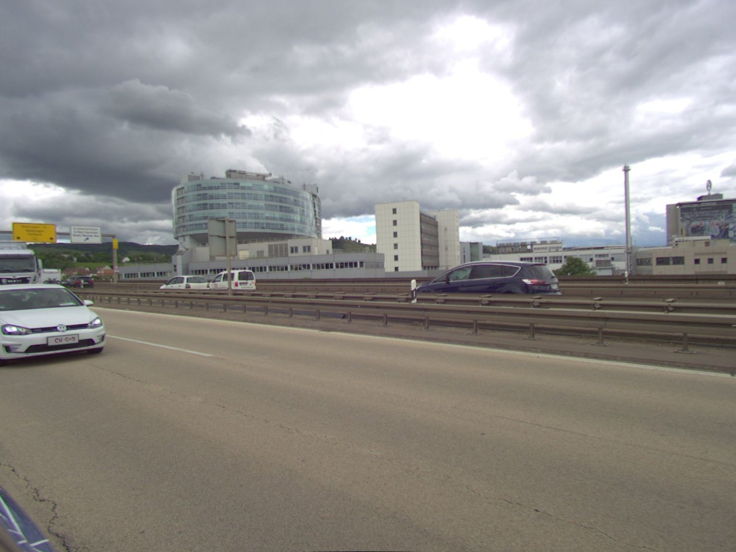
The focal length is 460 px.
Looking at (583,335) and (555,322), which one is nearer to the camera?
(555,322)

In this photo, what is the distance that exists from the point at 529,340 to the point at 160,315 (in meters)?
14.2

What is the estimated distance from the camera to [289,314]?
15508mm

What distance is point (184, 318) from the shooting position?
54.5 ft

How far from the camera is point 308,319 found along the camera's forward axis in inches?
561

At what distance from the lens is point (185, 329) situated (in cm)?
1314

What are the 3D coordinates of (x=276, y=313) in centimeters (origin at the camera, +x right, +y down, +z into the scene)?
(-324, 127, 1621)

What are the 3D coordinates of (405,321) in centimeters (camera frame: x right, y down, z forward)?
(103, 120, 1252)

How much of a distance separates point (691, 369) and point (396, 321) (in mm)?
7180

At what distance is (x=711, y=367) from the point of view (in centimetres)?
686

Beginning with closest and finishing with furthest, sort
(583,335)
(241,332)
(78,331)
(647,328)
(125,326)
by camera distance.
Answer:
(647,328), (583,335), (78,331), (241,332), (125,326)

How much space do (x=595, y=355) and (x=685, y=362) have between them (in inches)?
50.5

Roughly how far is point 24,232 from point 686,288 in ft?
225

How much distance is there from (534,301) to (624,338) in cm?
216

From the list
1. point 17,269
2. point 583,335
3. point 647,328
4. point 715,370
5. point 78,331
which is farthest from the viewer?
point 17,269

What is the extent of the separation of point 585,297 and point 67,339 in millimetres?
11291

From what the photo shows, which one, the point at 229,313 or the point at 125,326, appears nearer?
the point at 125,326

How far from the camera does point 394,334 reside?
10.8 m

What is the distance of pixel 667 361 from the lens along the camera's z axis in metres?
7.23

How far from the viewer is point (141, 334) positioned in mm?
11967

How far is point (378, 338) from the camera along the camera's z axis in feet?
34.6

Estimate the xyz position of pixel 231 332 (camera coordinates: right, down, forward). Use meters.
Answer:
(-3.60, 1.45, 12.08)

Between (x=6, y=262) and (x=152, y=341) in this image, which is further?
(x=6, y=262)
